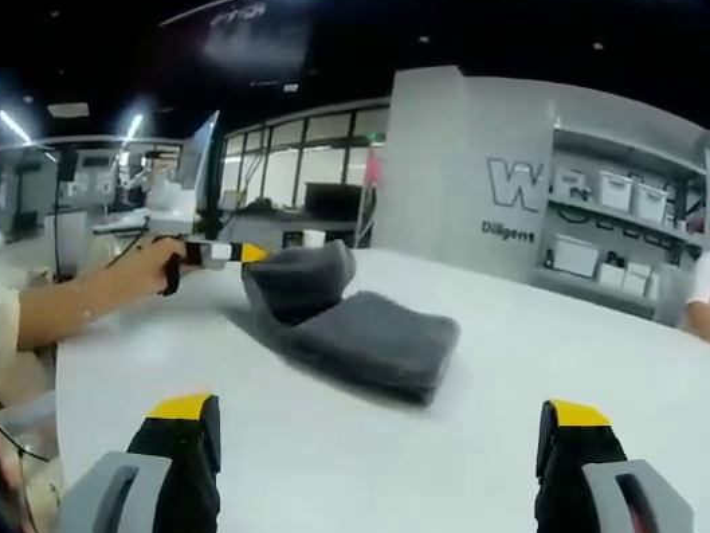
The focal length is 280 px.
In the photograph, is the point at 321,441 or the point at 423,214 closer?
the point at 321,441

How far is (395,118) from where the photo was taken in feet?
9.16

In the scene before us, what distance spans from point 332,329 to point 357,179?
3864 mm

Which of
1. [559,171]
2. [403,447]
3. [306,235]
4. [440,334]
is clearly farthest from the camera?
[559,171]

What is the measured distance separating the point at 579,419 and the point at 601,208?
6.856ft

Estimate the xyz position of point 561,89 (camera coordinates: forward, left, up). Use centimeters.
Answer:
(182.9, -199.6, 178.4)

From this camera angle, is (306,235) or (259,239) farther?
(259,239)

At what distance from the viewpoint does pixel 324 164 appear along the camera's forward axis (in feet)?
14.12

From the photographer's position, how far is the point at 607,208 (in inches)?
52.13

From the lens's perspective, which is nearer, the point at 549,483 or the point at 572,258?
the point at 549,483

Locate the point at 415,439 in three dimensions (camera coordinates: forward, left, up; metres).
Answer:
(0.211, -0.051, -0.151)

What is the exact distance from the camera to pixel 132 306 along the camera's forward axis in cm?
36.8

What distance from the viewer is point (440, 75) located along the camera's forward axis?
2.44 m

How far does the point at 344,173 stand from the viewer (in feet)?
13.40

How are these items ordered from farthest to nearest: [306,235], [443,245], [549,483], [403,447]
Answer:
[443,245] → [306,235] → [403,447] → [549,483]

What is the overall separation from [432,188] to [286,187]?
304.8 centimetres

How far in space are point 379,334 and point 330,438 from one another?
0.13 meters

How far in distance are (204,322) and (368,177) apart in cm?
265.5

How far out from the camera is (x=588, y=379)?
0.963 ft

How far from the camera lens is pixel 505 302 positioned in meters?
0.67

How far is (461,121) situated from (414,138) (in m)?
0.53

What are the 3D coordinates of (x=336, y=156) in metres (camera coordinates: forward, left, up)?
(4.149, 0.302, 1.696)

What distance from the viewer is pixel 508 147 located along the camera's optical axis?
2274 mm
